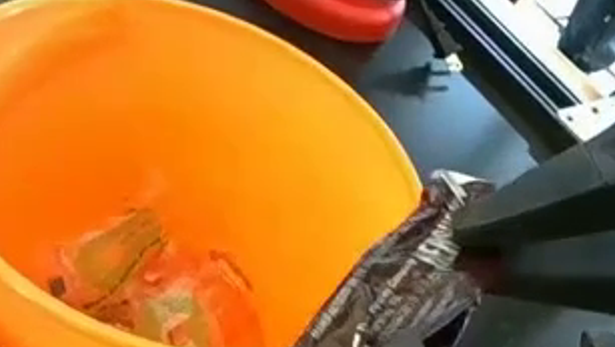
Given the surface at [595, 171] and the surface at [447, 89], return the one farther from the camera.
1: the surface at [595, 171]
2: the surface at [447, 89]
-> 2
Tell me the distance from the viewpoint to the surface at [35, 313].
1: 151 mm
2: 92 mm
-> 1
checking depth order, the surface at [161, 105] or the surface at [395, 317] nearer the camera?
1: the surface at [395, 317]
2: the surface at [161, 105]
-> 1
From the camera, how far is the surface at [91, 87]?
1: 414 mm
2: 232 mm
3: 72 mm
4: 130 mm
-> 2
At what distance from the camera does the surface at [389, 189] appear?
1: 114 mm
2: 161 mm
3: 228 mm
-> 3
